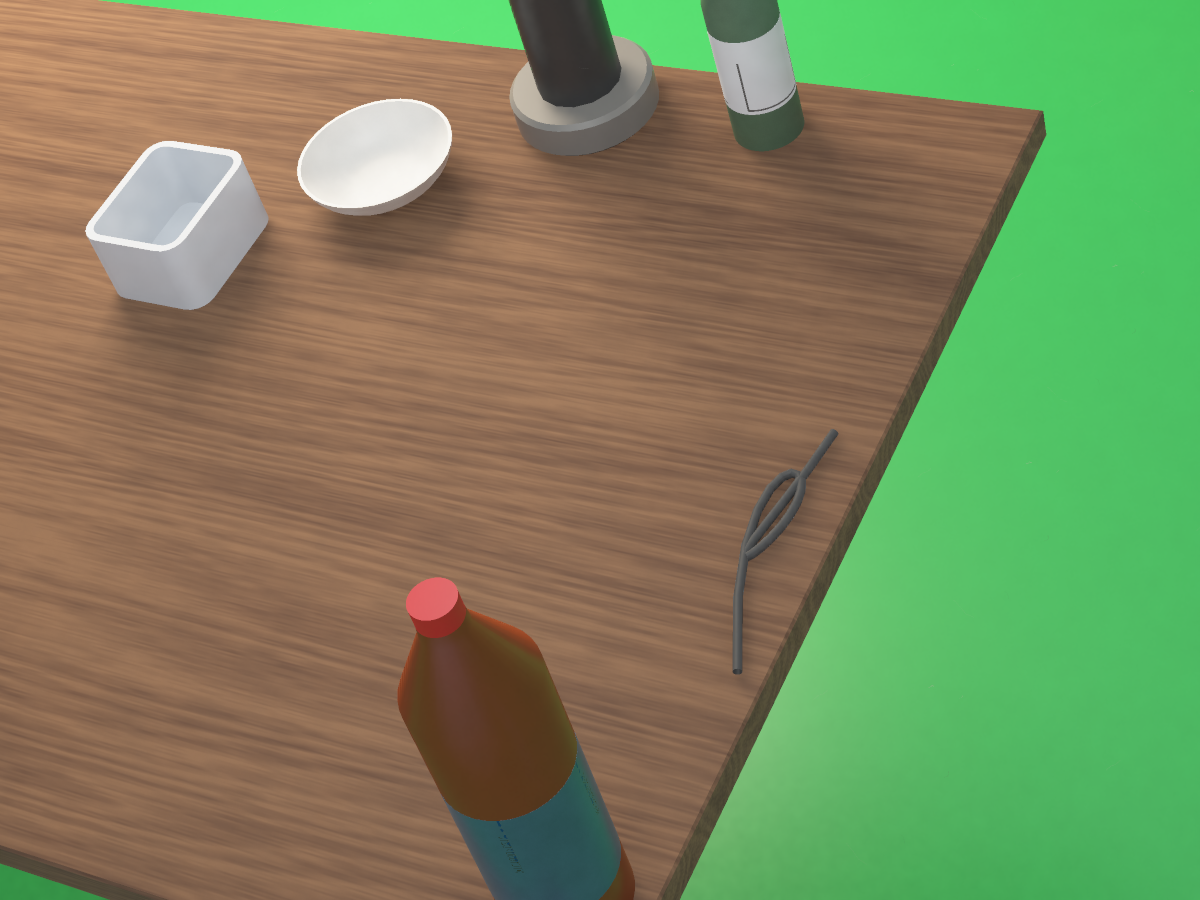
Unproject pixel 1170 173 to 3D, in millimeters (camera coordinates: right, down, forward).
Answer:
(658, -319, 2752)

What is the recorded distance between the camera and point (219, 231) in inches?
78.95

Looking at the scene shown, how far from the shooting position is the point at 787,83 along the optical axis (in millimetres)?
1937

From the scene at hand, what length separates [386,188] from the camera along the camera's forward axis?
2.051 m

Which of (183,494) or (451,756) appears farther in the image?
(183,494)

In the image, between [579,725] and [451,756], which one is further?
[579,725]

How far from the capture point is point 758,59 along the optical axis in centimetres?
190.4

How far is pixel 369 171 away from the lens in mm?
2072

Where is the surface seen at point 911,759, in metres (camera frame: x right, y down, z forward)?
(0.301, 0.299, 2.303)

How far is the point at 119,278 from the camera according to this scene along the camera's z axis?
2.022 m

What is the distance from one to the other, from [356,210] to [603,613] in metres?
0.491

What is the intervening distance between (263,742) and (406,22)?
180.7 centimetres

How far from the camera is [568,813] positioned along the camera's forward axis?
1.417 metres

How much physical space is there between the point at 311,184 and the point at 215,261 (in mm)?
111

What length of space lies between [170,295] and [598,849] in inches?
29.70

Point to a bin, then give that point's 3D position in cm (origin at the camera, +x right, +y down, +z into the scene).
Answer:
(165,214), at (-38.1, -20.6, 208.9)

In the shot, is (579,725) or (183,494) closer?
(579,725)

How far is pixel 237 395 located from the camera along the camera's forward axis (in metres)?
1.927
